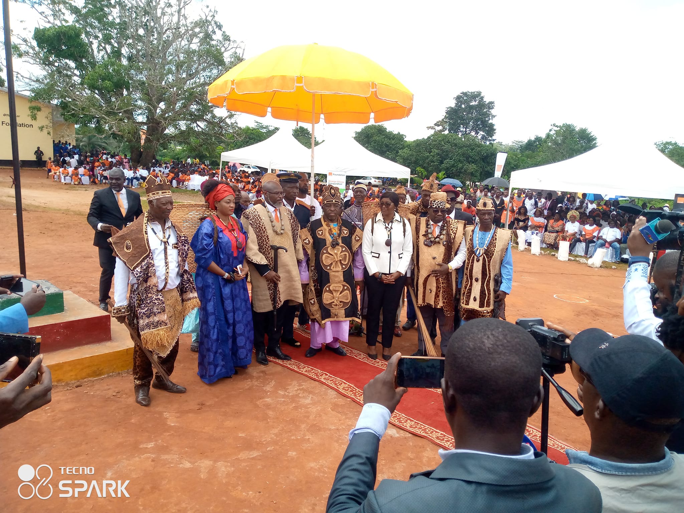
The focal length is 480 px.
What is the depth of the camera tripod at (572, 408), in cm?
177.5
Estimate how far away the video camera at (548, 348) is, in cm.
180.4
